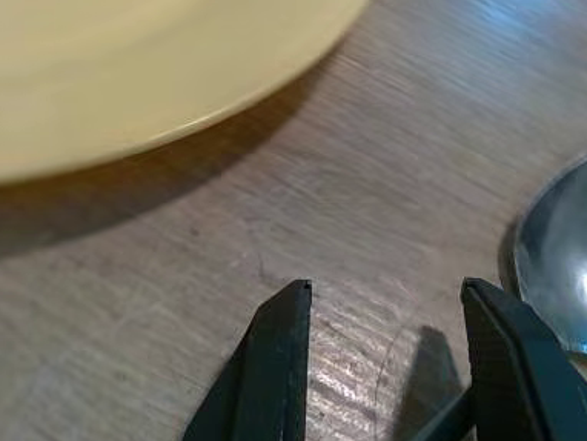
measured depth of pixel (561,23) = 0.15 meters.
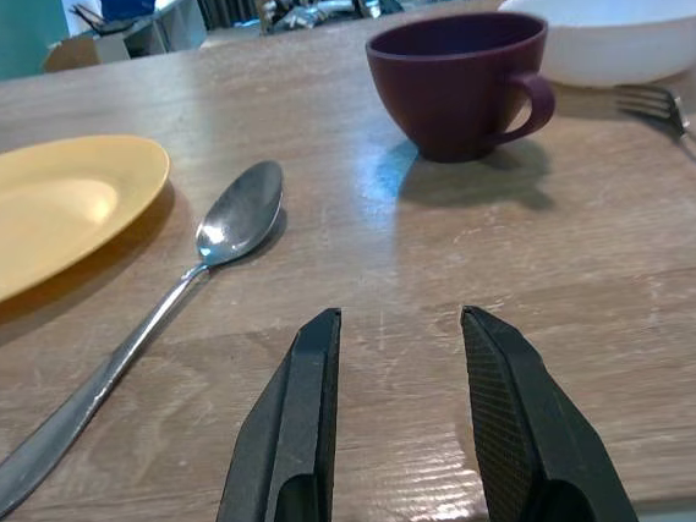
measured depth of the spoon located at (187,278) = 0.22 meters.
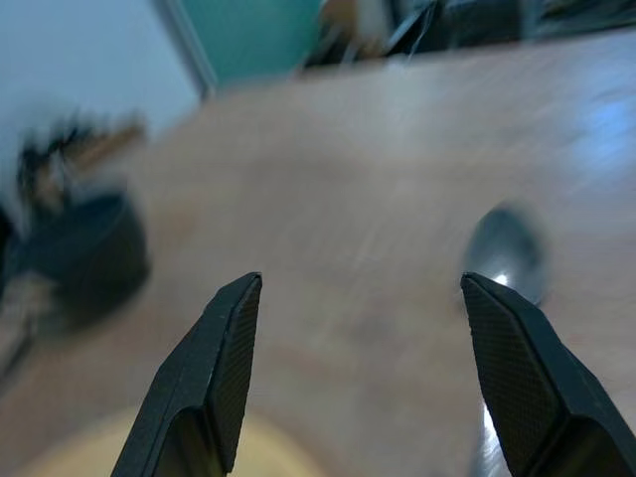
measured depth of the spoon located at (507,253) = 0.20 meters.
